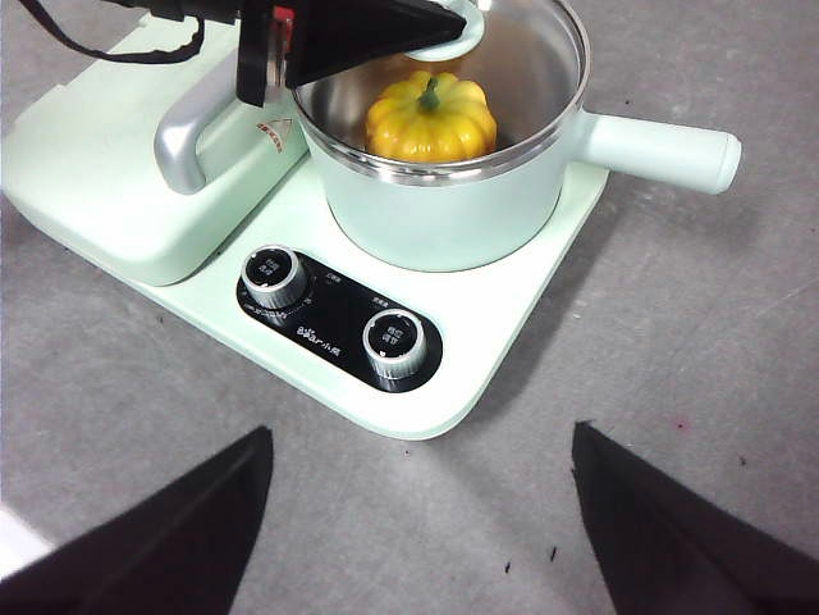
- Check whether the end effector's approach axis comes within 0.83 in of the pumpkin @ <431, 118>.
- No.
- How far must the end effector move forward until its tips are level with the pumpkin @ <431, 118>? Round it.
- Approximately 25 cm.
